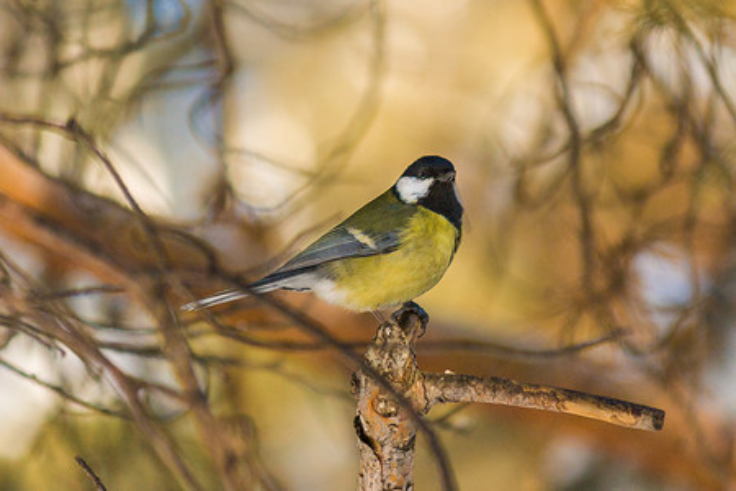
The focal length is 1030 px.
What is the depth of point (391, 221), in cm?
48.4
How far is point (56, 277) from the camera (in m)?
0.625
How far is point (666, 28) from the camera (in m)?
0.620
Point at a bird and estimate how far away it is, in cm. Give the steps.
Location: (376, 247)
Endpoints: (187, 310), (462, 205)
Size in pixels = sqrt((462 - 187)**2 + (310 - 205)**2) = 294 px
Real size ~ 13.7 cm
Depth = focal length * real size / size in pixels = 1030 * 13.7 / 294 = 48.0 cm
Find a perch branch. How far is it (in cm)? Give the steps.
Location: (538, 400)
Endpoints: (424, 382), (663, 418)
Size in pixels = sqrt((663 - 424)**2 + (418 - 382)**2) = 242 px
Real size ~ 8.8 cm
Depth = focal length * real size / size in pixels = 1030 * 8.8 / 242 = 37.5 cm
